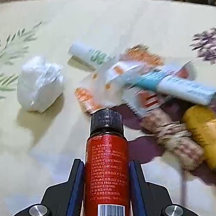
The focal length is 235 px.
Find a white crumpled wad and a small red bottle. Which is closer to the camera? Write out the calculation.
White crumpled wad: at (40, 83), depth ≈ 18.6 cm
Small red bottle: at (107, 180), depth ≈ 10.6 cm
Comparison: 10.6 < 18.6
Closer to the camera: small red bottle
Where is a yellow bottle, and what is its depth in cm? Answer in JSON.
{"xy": [211, 136], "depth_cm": 14.4}
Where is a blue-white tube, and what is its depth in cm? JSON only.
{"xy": [183, 87], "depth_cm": 16.6}
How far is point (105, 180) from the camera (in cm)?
10.6
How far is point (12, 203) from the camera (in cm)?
14.2
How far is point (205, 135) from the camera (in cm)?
14.8
